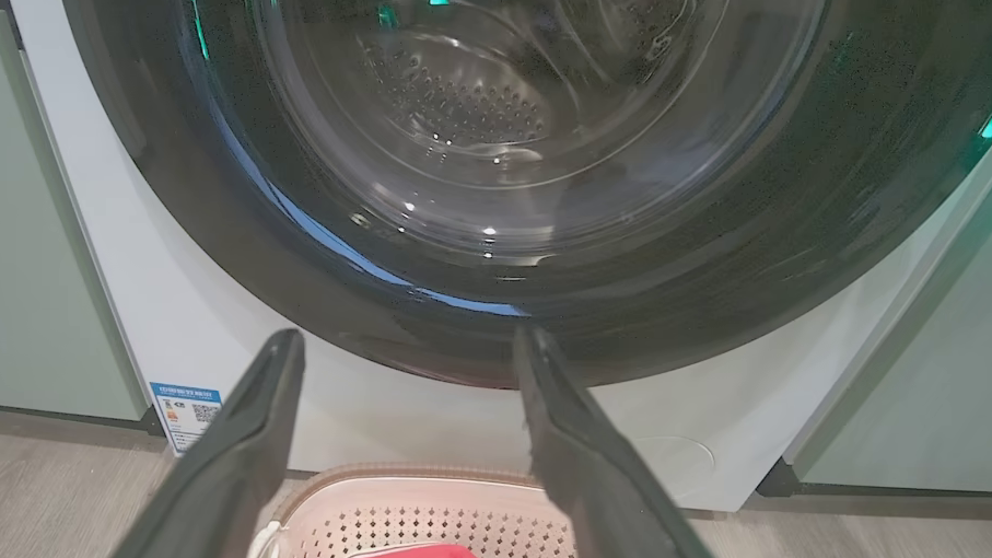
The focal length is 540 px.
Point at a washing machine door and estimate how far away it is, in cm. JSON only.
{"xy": [218, 174], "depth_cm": 33.9}
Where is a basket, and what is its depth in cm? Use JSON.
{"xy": [406, 524], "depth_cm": 45.8}
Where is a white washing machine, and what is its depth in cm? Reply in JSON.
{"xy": [164, 317], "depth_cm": 45.3}
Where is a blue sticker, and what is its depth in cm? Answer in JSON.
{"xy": [186, 415], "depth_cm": 53.2}
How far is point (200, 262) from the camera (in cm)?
41.4
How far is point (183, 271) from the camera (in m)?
0.42
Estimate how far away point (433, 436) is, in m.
0.51
